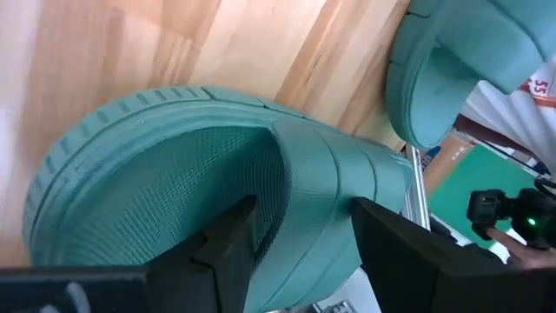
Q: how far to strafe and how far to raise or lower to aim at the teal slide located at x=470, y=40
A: Approximately 8.3 cm to the right and 6.3 cm up.
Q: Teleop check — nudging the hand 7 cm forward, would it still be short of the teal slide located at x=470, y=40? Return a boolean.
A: False
